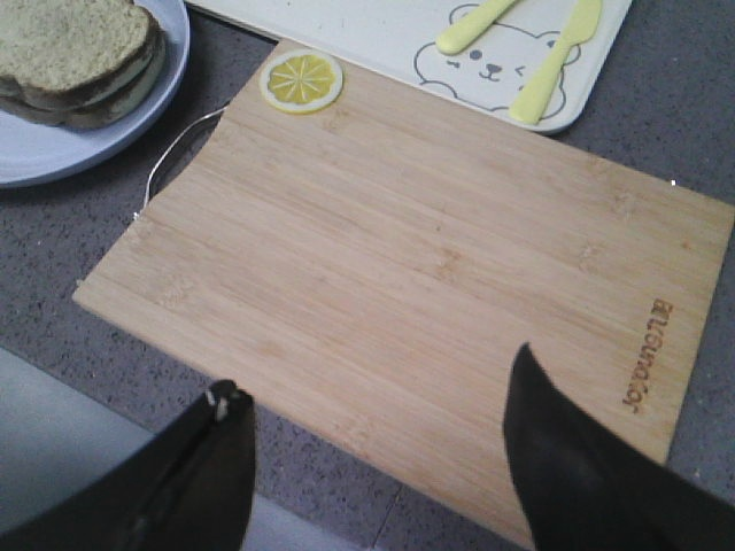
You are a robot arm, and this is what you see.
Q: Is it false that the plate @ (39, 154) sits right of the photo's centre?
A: Yes
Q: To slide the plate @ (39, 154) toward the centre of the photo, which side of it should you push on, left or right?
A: Left
